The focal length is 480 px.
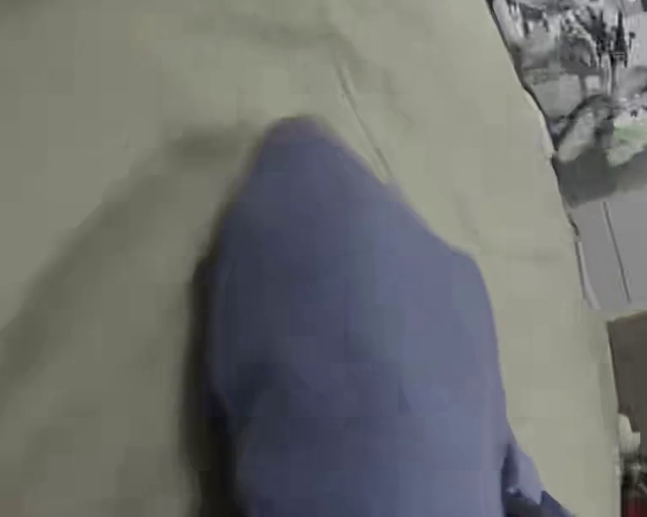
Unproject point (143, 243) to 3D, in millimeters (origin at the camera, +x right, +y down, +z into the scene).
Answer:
(-36, -3, 91)

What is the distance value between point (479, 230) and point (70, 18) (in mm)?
262

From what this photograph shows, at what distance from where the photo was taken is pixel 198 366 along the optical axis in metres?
0.092

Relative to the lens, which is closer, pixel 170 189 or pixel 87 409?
pixel 87 409

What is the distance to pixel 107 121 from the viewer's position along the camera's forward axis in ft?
0.293

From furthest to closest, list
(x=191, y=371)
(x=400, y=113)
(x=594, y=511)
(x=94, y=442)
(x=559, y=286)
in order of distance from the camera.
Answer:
1. (x=559, y=286)
2. (x=594, y=511)
3. (x=400, y=113)
4. (x=191, y=371)
5. (x=94, y=442)

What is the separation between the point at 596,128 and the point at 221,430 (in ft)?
10.720

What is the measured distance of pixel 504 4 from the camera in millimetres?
3097

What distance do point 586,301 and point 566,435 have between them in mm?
523

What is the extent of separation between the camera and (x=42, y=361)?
68mm

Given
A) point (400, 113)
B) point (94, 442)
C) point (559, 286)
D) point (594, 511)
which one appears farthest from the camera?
point (559, 286)

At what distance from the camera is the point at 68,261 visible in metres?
0.076

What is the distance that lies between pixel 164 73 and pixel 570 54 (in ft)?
13.556

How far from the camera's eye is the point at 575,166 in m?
3.399

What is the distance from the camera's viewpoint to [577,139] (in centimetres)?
276.1

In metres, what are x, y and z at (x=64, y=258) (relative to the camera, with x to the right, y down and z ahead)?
(-0.045, 0.000, 0.076)

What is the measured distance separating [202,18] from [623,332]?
1.379 metres

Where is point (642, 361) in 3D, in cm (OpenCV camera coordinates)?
(83.1, 27.8, 105.2)

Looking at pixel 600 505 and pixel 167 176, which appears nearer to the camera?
pixel 167 176

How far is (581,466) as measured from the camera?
0.426 m

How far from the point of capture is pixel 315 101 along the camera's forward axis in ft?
0.534

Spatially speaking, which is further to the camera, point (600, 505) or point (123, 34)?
point (600, 505)

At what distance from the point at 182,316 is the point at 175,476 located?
3.1 cm
